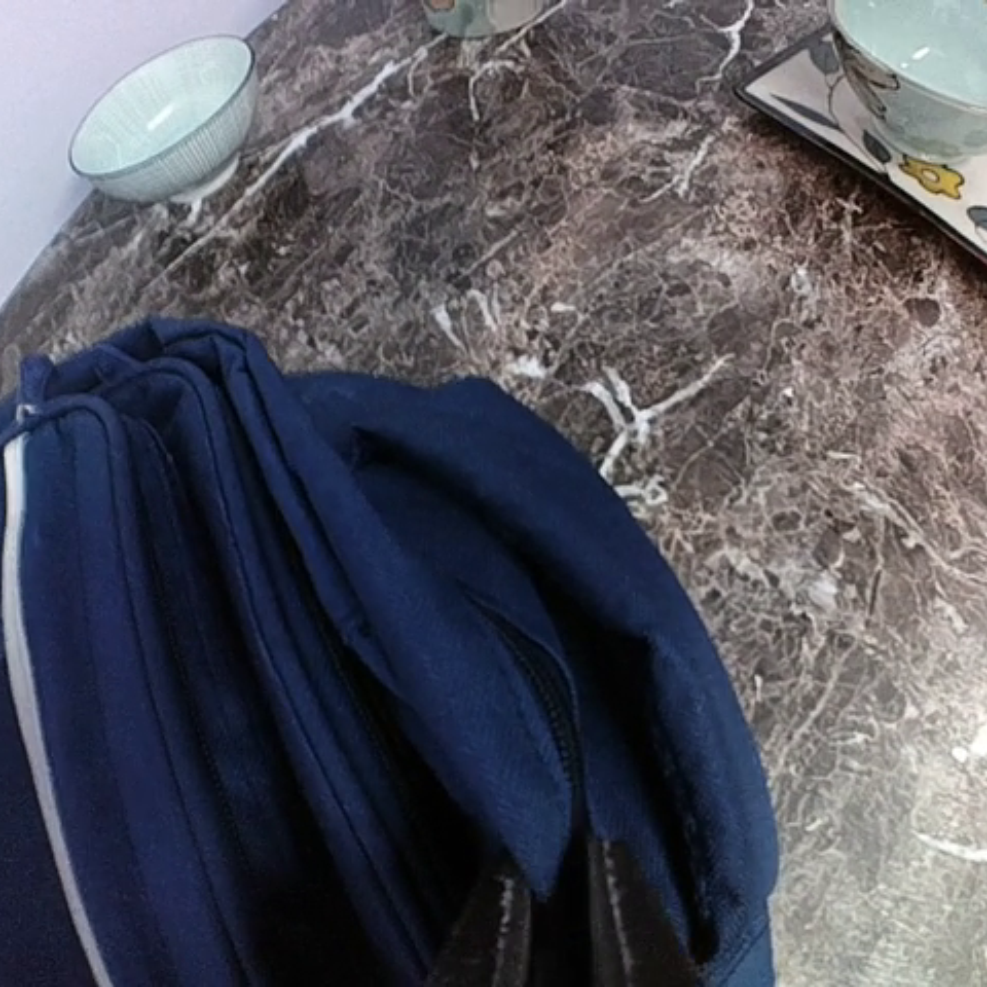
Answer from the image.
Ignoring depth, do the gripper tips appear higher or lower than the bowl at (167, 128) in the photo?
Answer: lower
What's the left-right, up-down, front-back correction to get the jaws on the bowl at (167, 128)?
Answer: left by 216 mm, then up by 146 mm, then forward by 310 mm
